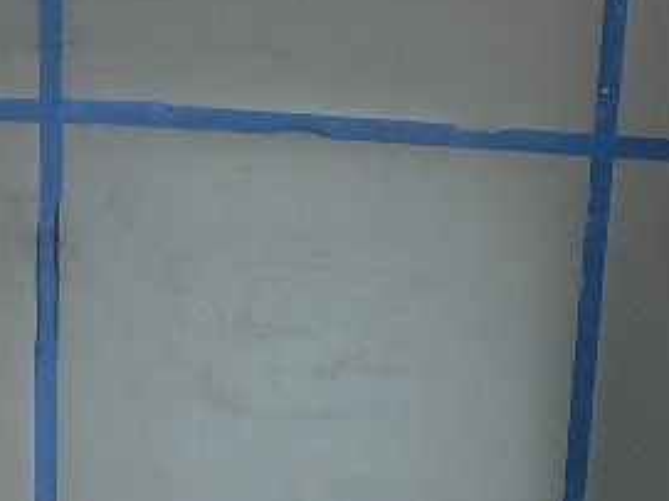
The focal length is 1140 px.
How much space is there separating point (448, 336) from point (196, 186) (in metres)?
0.128

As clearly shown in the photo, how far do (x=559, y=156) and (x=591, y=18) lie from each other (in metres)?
0.060

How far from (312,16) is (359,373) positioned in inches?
6.19

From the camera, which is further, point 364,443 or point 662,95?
point 364,443

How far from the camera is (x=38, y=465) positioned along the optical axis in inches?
21.26

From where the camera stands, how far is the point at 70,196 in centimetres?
52.4

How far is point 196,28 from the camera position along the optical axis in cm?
50.7

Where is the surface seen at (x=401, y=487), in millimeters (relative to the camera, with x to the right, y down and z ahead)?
(30, 108, 516)

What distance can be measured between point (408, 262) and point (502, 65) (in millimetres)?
95

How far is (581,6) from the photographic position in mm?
481

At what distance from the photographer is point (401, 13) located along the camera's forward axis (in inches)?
19.40

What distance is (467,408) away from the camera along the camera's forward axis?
1.664 feet

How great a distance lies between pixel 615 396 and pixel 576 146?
11.2 cm

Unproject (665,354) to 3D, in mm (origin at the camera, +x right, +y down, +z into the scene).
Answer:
(146, 46, 491)

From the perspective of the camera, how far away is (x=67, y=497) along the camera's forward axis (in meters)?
0.540

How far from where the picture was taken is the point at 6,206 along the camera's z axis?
1.734ft

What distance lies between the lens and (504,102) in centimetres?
49.0

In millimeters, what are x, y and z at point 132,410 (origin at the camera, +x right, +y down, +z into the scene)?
(-90, 73, 531)

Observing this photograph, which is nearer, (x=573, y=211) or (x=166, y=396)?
(x=573, y=211)

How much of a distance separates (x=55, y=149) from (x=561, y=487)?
269 mm
